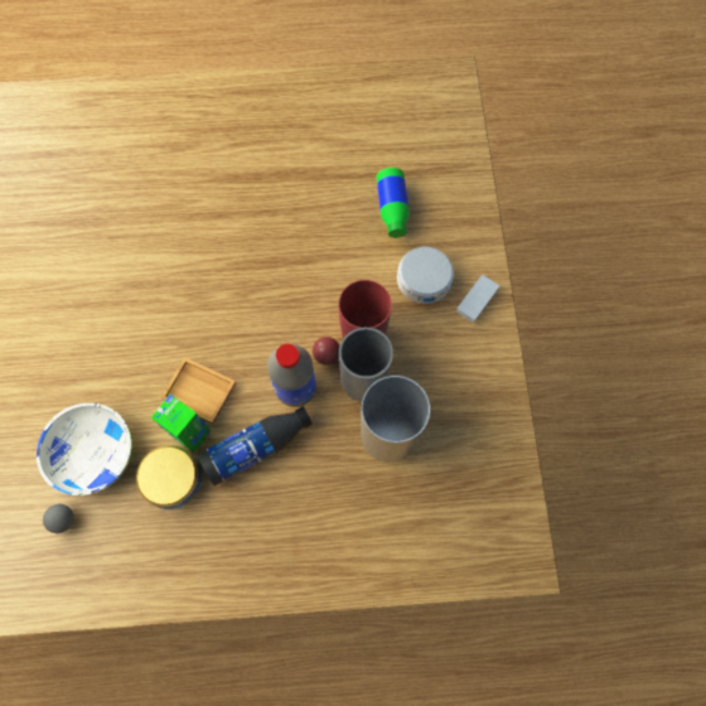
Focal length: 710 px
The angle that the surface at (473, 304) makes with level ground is 1 degree.
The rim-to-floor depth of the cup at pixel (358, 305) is 4.2in.
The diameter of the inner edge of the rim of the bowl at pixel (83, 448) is 4.8in.
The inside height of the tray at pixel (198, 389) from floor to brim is 0.3in.
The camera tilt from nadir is 19 degrees.
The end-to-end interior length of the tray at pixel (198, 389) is 3.0in.
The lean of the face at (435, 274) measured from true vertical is 90 degrees.
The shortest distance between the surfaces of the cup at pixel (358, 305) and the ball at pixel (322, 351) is 0.4in.
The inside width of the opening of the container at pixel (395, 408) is 3.3in.
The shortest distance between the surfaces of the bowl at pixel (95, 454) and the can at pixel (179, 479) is 0.6in.
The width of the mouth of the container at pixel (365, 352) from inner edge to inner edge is 2.6in.
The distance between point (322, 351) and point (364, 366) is 2.9in.
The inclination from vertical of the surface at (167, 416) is 89 degrees.
